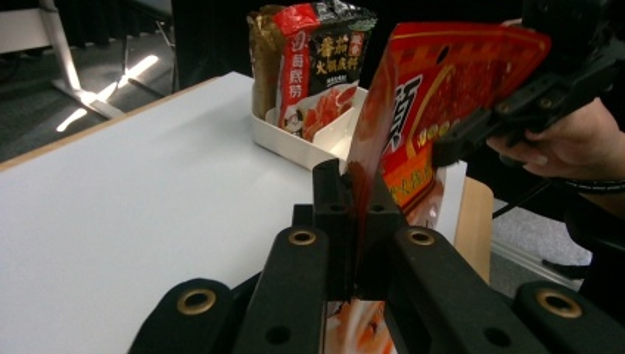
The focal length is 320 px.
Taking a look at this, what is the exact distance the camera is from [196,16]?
4.635 ft

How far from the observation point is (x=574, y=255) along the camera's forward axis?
1.351m

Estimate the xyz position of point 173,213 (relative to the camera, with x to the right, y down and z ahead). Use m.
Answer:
(-0.159, 0.041, 0.364)

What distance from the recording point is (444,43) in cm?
13.9

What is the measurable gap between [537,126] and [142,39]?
2.737 m

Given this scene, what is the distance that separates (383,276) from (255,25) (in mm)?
396

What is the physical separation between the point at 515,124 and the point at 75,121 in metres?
1.795

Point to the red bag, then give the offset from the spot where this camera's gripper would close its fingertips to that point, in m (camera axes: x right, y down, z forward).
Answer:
[434, 111], offset (0.054, -0.042, 0.053)

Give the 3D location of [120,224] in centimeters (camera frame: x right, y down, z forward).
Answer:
(-20.5, 5.0, 33.8)

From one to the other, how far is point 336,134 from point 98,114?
152.1cm

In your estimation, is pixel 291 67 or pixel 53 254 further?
pixel 291 67

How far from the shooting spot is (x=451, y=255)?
2.68 inches

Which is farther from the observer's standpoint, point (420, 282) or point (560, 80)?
point (560, 80)

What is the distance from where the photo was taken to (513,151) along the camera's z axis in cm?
25.3

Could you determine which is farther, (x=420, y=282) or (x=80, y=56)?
(x=80, y=56)

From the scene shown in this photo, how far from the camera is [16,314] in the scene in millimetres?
256

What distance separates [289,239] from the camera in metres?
0.073

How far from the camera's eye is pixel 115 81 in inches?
71.06
